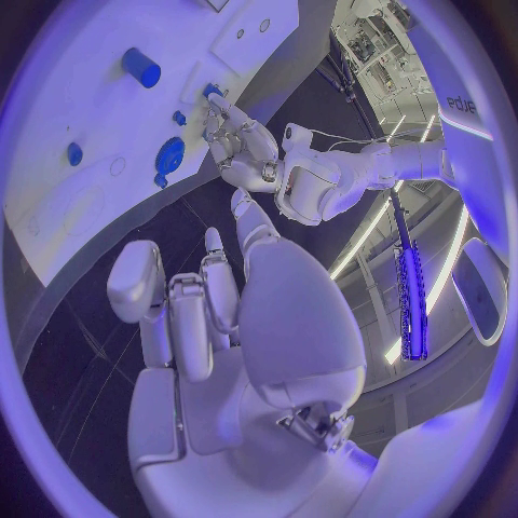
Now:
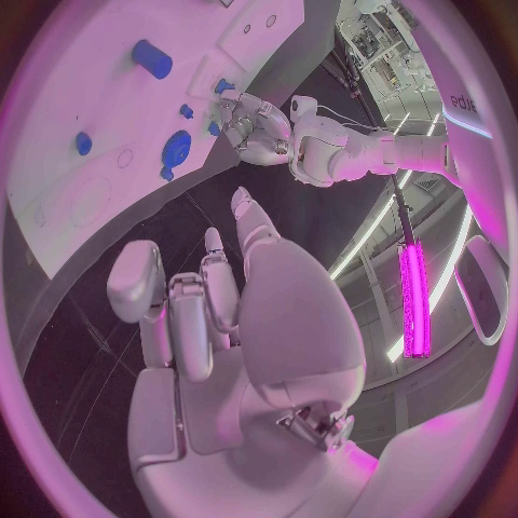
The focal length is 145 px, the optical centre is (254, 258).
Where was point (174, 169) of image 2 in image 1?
[167, 176]
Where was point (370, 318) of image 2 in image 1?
[368, 321]
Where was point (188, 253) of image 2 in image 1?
[184, 258]
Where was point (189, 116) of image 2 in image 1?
[182, 122]
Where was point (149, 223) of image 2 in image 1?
[145, 229]
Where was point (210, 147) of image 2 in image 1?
[205, 153]
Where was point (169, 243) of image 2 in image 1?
[165, 248]
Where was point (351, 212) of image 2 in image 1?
[347, 215]
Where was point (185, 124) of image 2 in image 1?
[178, 131]
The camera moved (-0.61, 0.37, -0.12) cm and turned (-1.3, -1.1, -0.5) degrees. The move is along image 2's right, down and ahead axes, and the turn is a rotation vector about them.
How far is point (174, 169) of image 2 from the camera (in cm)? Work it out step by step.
Same point in image 1: (167, 176)
Lens distortion: too large to triangulate
Estimated depth ≈ 25.9 cm
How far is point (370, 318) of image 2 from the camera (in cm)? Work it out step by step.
Same point in image 1: (368, 321)
Lens distortion: too large to triangulate
Estimated depth ≈ 212.8 cm
